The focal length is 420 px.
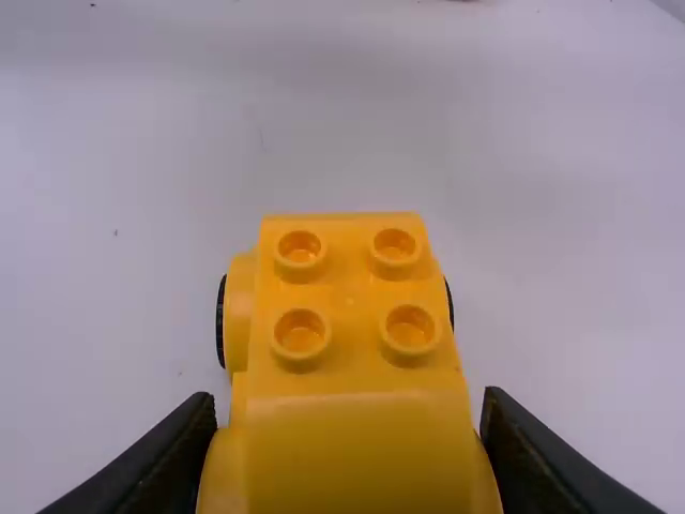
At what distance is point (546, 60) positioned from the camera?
0.964ft

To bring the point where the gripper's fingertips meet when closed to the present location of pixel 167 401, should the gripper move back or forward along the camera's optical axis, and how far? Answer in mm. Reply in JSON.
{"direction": "forward", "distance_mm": 20}

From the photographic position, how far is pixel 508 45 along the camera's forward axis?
301 mm

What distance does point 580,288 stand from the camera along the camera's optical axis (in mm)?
162

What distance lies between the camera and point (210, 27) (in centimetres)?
25.4

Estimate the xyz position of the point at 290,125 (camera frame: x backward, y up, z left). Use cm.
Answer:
(-20.1, 6.5, 2.6)

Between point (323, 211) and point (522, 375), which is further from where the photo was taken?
point (323, 211)

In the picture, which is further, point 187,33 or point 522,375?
point 187,33

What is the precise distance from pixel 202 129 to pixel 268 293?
144 mm

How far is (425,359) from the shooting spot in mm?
67

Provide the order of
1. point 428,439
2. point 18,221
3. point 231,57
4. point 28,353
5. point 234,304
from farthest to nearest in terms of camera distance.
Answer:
point 231,57, point 18,221, point 28,353, point 234,304, point 428,439

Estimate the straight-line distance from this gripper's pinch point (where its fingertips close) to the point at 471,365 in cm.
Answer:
5.6

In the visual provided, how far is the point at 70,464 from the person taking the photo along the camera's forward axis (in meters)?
0.10

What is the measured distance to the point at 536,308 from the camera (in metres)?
0.15

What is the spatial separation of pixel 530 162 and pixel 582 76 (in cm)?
12.9

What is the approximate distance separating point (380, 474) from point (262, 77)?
21.5cm

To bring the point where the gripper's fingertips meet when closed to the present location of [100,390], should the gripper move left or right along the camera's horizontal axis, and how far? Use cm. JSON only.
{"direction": "left", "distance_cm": 6.7}

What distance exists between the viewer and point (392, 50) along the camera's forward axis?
268mm

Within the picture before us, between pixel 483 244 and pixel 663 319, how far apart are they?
2.83 inches

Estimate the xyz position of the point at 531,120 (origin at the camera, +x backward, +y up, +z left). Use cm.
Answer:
(-23.7, 8.0, -10.6)

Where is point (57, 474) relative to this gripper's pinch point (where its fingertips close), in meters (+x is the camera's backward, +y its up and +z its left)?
(-0.005, -0.016, 0.070)

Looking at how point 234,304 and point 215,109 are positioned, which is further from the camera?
point 215,109

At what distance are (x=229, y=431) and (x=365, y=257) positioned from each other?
41 millimetres

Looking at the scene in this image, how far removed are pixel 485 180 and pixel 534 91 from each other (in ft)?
0.35

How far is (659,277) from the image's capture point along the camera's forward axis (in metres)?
0.17

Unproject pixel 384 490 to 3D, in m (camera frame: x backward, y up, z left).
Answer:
(-0.064, -0.035, -0.006)

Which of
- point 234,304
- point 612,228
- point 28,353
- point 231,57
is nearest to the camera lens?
point 234,304
